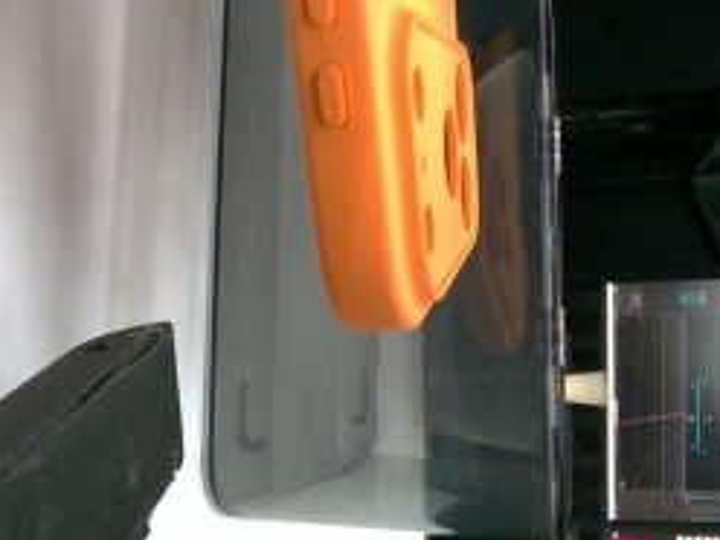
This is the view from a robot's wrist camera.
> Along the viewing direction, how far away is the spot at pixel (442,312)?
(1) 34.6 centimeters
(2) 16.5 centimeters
2
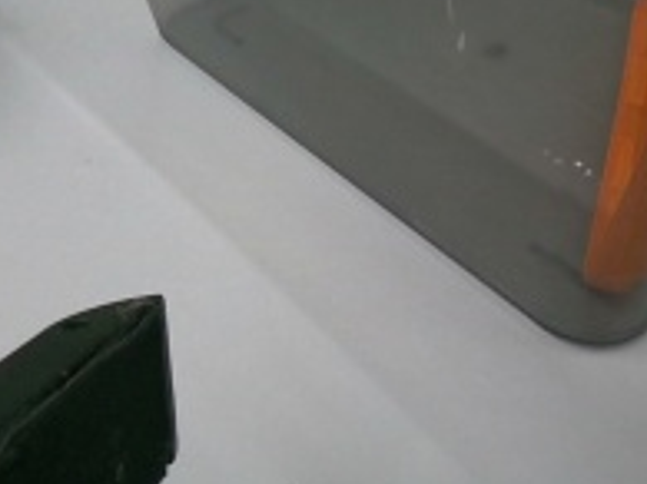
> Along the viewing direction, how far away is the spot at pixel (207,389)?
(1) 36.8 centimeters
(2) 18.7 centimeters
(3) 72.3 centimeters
2
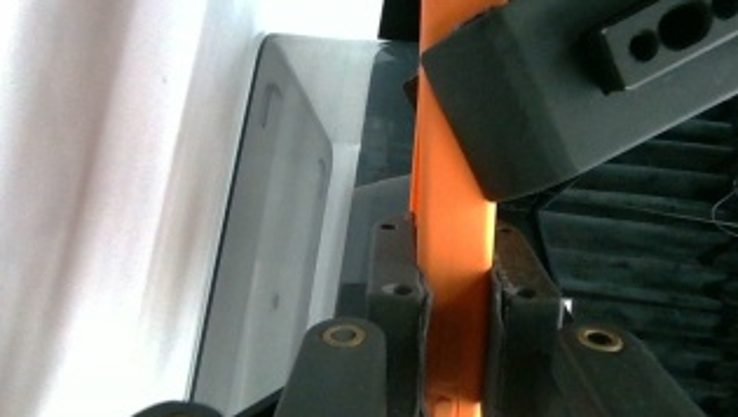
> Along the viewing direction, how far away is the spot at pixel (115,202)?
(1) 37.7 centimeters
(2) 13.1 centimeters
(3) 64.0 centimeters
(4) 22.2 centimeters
2
